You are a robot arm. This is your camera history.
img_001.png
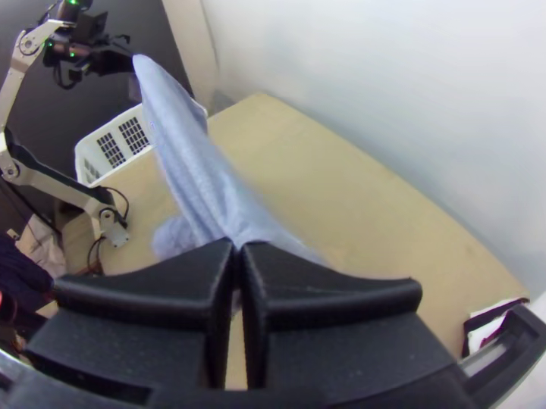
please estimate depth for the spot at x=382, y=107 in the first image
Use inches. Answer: 23.6
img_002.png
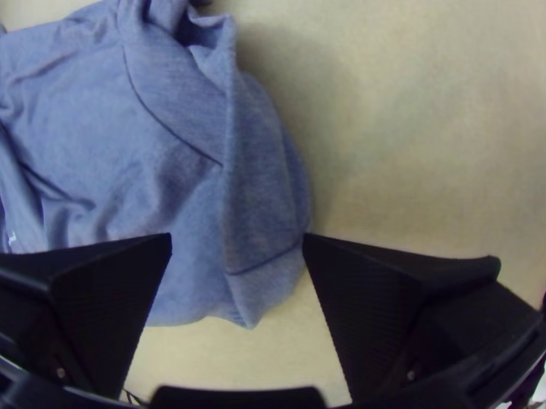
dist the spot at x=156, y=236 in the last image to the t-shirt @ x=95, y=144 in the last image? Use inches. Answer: 4.3
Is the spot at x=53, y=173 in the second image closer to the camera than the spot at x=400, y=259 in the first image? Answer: yes
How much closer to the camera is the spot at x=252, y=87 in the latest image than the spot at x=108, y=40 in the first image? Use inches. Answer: 8.2
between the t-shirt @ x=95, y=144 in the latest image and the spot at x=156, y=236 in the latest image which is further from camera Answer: t-shirt @ x=95, y=144 in the latest image
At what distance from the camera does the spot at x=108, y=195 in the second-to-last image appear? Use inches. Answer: 22.4
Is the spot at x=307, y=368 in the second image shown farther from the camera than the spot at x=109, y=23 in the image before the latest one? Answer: no
